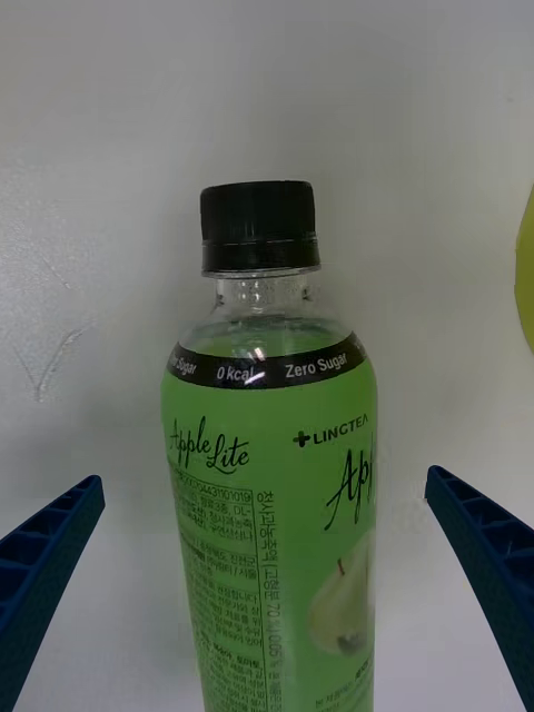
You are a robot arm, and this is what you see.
measured distance the white bench at pixel (101,168) to the green-labelled plastic bottle at pixel (274,490) (m)	0.11
pixel (157,326) depth (m)	0.15
Euclidean the black cap at pixel (257,226)–pixel (157,326) (m)	0.06
camera-to-black cap at pixel (257,226) distance (m)	0.11
pixel (221,602) to pixel (322,120) straight line (m)	0.15
the green-labelled plastic bottle at pixel (274,490) z distance from camera (m)	0.10
pixel (322,120) distance to camera (m)	0.15
